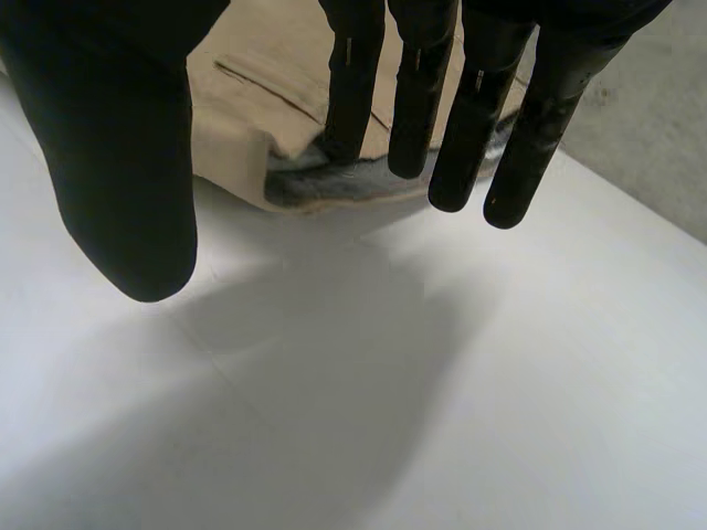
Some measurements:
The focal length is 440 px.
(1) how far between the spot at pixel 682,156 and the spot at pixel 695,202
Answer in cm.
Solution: 5.4 centimetres.
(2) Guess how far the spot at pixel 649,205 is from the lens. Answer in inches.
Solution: 20.0 inches.
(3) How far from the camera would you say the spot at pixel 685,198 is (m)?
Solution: 0.487 metres.
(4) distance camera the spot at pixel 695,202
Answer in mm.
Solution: 483 millimetres.
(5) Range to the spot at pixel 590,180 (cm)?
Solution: 49.2 centimetres.
